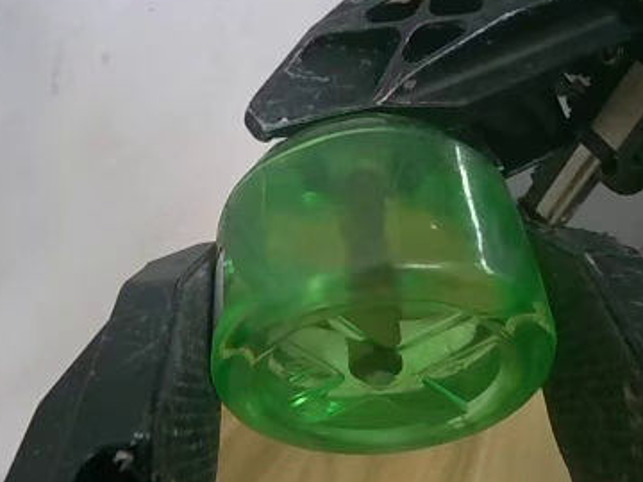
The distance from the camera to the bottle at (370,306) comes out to 7.9 centimeters.
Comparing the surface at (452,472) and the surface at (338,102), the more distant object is the surface at (452,472).
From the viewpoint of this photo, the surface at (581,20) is 11.4 centimeters away.
